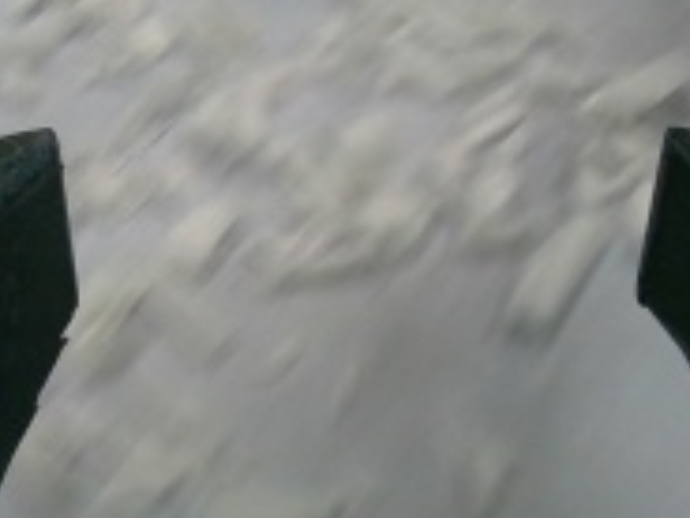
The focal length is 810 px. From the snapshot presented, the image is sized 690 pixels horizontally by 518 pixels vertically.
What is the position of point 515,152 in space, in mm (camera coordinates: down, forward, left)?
(-27, 209, -43)

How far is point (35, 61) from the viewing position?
0.242 m

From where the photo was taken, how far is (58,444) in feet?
0.552

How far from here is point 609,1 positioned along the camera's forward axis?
0.798 feet

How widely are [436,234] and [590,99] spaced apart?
0.207 feet

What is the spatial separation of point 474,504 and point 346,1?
15.8 cm

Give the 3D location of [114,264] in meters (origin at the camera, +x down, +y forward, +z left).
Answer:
(0.001, 0.194, 0.056)

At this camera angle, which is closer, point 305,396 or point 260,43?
point 305,396

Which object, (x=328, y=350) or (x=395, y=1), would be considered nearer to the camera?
(x=328, y=350)

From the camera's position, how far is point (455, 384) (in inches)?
6.82

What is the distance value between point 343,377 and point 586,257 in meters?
0.063

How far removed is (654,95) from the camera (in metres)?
0.219

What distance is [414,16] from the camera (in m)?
0.243

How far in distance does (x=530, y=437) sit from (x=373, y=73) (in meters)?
0.113

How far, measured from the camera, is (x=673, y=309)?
9.7 centimetres

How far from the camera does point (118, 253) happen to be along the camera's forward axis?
0.644 ft

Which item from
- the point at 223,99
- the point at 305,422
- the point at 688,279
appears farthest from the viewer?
the point at 223,99

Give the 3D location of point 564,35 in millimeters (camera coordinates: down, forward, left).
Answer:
(-65, 235, -63)

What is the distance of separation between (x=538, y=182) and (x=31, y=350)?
142 millimetres

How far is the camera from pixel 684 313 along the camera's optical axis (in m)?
0.096

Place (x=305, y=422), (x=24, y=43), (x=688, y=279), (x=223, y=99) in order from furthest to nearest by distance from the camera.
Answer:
(x=24, y=43) > (x=223, y=99) > (x=305, y=422) > (x=688, y=279)

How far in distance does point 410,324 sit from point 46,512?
0.278 ft

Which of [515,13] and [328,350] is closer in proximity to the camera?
[328,350]
